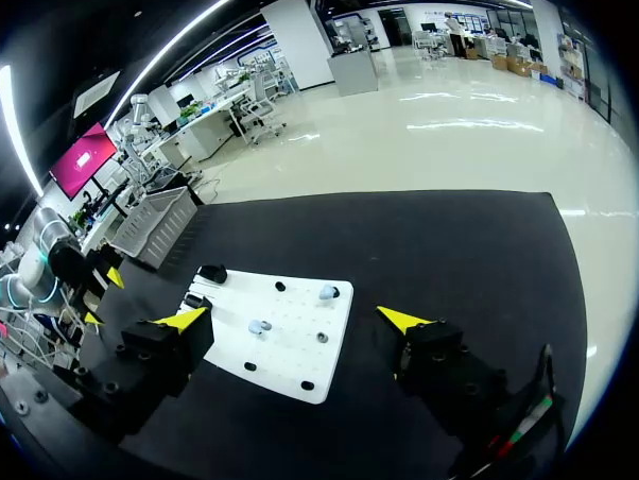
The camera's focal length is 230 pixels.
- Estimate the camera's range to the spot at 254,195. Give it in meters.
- ~2.0 metres
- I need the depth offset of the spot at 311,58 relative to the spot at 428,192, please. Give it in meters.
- ~3.3 metres
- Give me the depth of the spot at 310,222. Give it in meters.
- ~0.4 metres
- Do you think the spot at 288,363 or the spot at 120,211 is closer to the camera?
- the spot at 288,363
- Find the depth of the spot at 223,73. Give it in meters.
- ~3.3 metres
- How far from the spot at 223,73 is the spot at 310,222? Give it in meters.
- ~4.8 metres
